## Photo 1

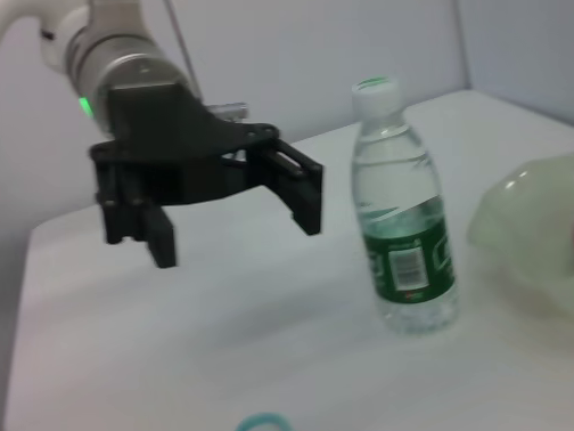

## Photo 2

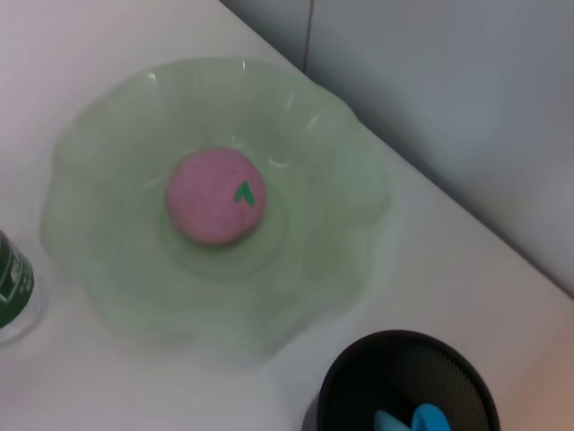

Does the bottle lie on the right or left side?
left
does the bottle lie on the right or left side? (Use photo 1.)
right
